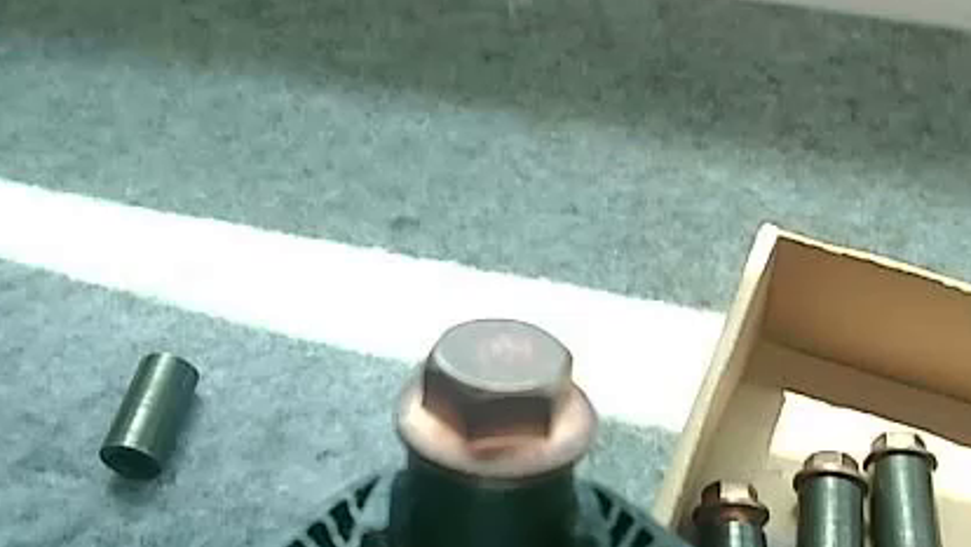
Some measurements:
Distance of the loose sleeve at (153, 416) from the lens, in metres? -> 0.305 metres
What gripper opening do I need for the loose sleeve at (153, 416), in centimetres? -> 1.8 centimetres
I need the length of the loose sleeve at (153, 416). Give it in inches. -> 1.5 inches
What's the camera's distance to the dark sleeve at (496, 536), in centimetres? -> 11.0 centimetres
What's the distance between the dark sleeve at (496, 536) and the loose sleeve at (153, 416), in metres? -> 0.222 metres
